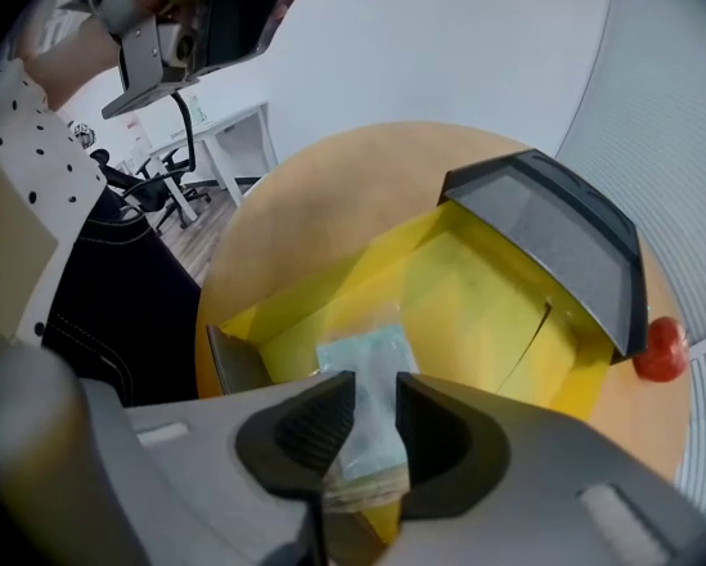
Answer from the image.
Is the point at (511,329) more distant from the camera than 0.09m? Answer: Yes
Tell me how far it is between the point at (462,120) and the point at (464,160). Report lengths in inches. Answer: 40.2in
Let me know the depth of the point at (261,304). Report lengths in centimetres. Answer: 13.0cm
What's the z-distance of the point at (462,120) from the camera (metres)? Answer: 0.860m
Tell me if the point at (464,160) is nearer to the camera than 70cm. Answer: Yes
